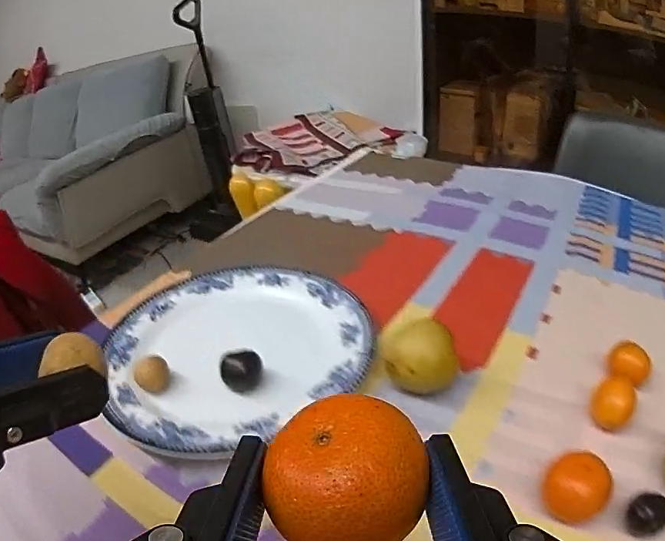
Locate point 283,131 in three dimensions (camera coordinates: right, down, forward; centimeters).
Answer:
(-17.0, -48.5, 160.2)

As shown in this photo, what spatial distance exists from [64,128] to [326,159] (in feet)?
6.309

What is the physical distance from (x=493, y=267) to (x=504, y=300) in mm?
55

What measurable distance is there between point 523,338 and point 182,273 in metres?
0.324

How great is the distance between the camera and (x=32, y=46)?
2.703 m

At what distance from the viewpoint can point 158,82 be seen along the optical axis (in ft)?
6.638

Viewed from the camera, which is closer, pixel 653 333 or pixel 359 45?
pixel 653 333

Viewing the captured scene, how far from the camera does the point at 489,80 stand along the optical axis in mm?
1274

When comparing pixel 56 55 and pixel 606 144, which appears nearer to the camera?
pixel 606 144

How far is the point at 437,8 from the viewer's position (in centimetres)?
116.9

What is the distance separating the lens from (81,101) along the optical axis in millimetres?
2296

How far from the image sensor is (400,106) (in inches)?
66.07

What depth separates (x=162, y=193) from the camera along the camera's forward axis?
6.723 feet

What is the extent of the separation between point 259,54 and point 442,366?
1.897m

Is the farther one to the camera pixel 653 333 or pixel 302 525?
pixel 653 333

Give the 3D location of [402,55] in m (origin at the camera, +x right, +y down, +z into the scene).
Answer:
(0.245, -0.775, 1.574)

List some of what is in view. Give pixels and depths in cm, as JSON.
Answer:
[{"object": "dark plum", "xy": [647, 512], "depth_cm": 18.3}, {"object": "yellow pear", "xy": [419, 354], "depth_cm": 28.4}, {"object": "plate", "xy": [292, 322], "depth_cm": 37.8}, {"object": "sofa", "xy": [84, 152], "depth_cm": 161.4}, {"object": "upright vacuum", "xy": [207, 99], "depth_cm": 183.2}]

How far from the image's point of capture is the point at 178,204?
7.114 feet
